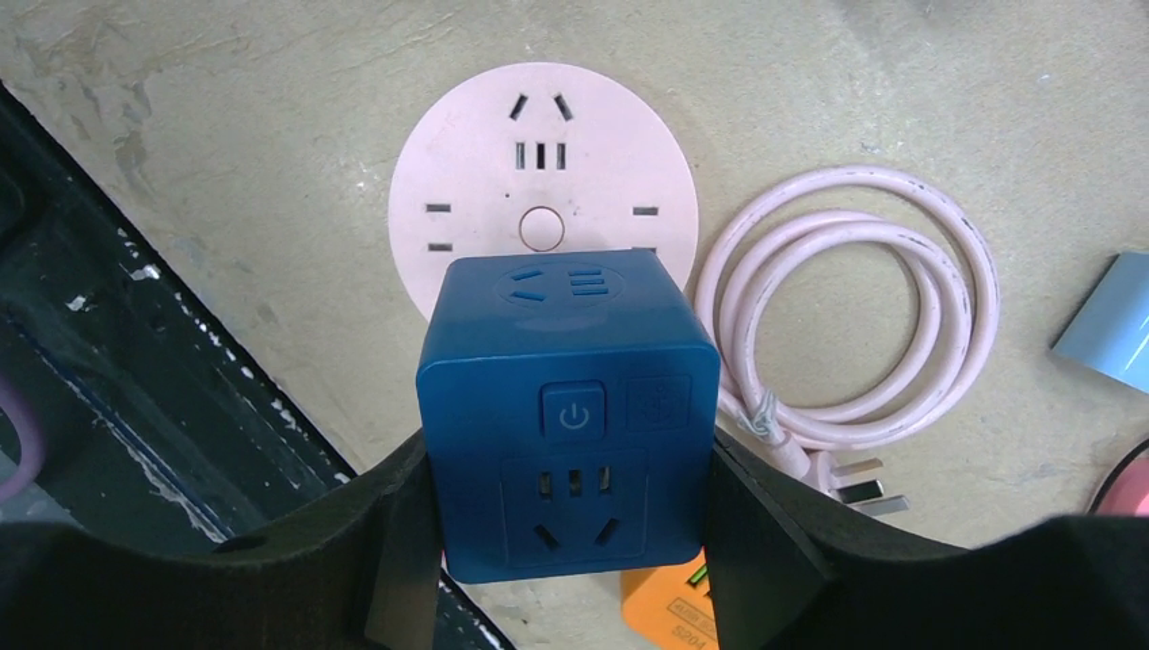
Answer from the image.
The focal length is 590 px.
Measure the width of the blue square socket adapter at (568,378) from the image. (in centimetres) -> I'd put it at 6 cm.
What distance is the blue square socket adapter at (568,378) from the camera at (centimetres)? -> That's 11 cm.
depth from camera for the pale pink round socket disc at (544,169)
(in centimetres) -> Estimated at 18 cm.
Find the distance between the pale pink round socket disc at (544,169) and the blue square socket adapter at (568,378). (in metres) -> It's about 0.10 m.
